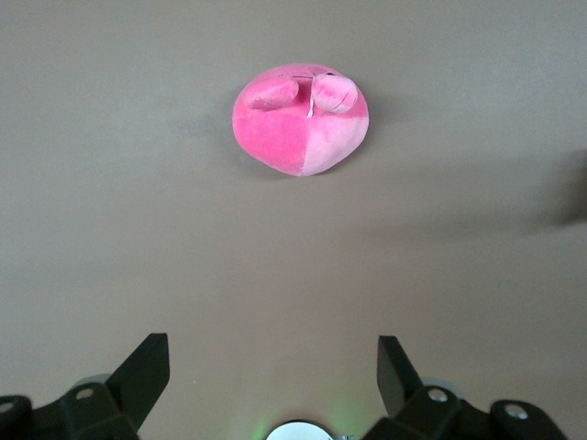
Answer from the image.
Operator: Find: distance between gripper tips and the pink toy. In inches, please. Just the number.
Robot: 13.7
